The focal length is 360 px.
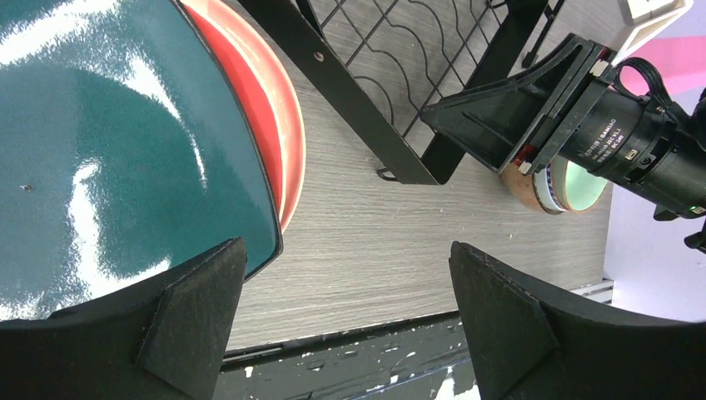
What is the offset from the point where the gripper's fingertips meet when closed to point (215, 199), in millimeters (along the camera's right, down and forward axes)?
(-78, -19, 62)

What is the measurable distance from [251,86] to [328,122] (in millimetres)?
121

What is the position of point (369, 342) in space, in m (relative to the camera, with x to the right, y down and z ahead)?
(0.017, 0.151, 0.382)

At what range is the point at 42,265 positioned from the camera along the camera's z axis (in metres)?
0.18

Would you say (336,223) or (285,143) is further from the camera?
(336,223)

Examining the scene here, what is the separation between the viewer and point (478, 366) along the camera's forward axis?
0.11 metres

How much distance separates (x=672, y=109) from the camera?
23.9 cm

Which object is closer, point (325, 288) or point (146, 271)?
point (146, 271)

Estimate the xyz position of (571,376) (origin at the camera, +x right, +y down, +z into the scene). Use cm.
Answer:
(4.1, 3.3, 6.6)

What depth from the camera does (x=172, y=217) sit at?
0.20 m

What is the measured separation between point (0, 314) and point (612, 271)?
0.94 metres

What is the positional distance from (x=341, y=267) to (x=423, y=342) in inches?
6.33

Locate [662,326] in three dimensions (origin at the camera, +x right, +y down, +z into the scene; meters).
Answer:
(0.041, 0.016, 0.047)

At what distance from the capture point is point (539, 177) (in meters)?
0.42

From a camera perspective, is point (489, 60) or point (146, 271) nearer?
point (146, 271)

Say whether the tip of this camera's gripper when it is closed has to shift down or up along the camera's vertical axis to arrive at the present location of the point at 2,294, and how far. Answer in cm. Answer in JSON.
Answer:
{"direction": "down", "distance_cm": 2.7}

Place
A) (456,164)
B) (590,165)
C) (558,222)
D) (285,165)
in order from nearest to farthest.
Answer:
(285,165) < (590,165) < (456,164) < (558,222)

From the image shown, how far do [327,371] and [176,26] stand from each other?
316 mm

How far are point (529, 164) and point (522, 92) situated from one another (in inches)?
2.10

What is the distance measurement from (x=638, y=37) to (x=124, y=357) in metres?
0.30

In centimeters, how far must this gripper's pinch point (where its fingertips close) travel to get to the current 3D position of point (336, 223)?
19.8

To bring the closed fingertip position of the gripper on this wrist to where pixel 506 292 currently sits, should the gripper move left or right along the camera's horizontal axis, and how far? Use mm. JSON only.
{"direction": "right", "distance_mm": 43}

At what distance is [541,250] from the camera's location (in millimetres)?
579

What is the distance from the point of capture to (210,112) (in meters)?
0.20

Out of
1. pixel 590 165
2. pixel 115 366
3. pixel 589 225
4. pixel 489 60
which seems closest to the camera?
pixel 115 366

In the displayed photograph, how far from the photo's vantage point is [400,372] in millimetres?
413

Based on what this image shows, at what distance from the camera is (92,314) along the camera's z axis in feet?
0.23
